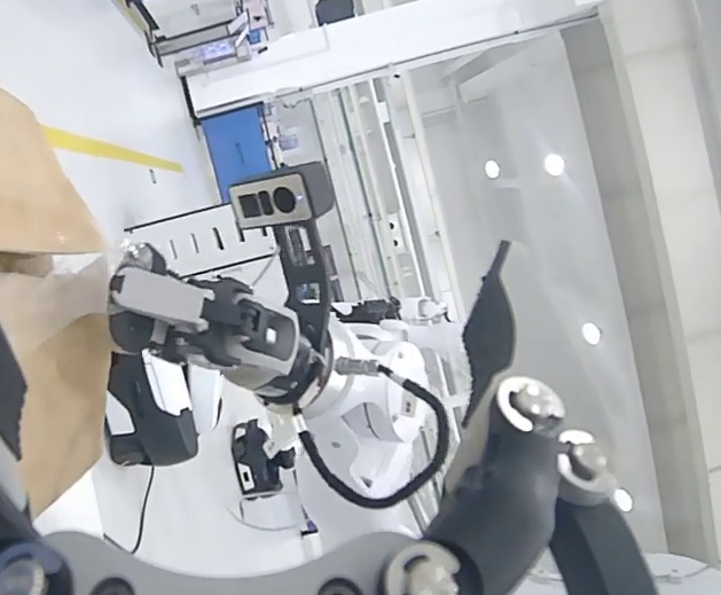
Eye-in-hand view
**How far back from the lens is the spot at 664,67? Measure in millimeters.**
roughly 6448 millimeters

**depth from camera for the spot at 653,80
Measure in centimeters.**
roughly 645.2 centimeters

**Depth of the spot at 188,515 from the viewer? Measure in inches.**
roughly 127.0 inches

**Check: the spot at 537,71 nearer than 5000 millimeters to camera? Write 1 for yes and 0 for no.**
0

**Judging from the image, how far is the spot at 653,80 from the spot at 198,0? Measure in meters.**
roughly 4.997 meters

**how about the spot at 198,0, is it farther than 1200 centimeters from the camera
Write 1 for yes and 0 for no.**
0

